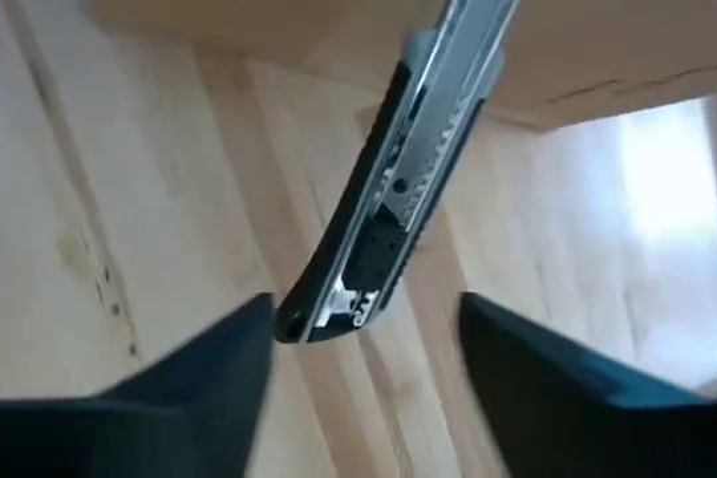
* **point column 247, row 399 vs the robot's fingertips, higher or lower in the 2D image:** lower
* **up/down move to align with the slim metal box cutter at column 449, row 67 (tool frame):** up: 59 millimeters
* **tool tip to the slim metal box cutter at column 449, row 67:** 76 millimeters
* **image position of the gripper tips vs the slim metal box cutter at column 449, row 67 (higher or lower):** lower
